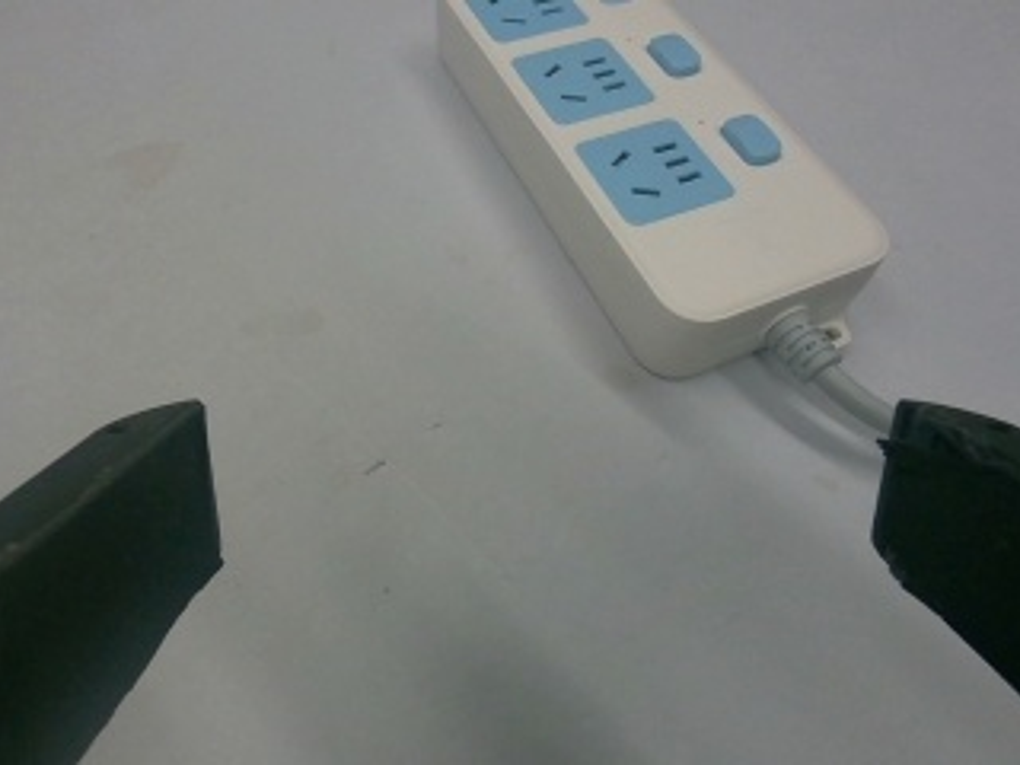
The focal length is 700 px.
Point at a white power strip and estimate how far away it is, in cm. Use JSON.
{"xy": [712, 227], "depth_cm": 18.1}
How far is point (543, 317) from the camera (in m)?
0.201
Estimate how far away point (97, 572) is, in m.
0.068
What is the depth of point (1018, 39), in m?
0.277
